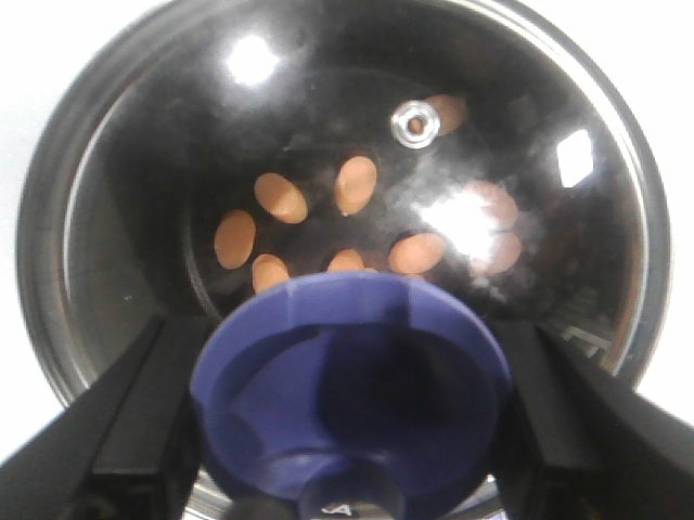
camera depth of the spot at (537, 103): 22.1 centimetres.
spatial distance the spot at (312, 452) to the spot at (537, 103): 17.8 centimetres.
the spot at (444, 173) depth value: 24.0 centimetres.
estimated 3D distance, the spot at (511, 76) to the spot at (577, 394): 16.4 centimetres.
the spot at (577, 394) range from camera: 8.6 centimetres.
